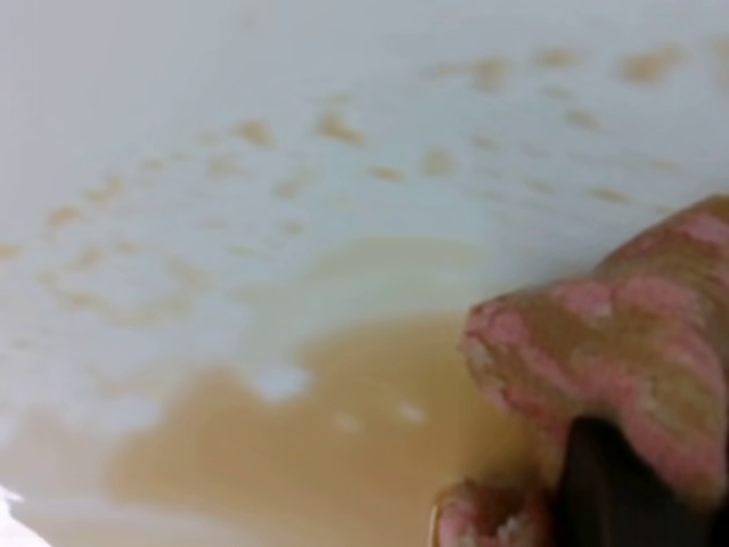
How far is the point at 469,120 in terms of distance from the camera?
5.67 inches

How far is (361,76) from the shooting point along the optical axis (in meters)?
0.150

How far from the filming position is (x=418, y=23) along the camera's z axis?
0.148 metres

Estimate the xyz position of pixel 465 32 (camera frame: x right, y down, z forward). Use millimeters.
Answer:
(24, -54, 145)

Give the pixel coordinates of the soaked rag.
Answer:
(639, 342)

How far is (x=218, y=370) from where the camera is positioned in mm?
156

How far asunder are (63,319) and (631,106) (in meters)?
0.133

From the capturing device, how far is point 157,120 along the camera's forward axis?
0.162 metres

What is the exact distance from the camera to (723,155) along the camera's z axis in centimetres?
13.2

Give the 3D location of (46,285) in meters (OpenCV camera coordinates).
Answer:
(-0.073, -0.002, 0.167)

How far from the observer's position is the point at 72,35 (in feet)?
0.556

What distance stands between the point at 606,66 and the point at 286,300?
81 millimetres

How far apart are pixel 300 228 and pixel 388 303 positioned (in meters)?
0.026

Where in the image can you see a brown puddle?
[330, 445]

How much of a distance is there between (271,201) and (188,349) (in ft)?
0.126

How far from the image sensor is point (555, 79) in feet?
0.460
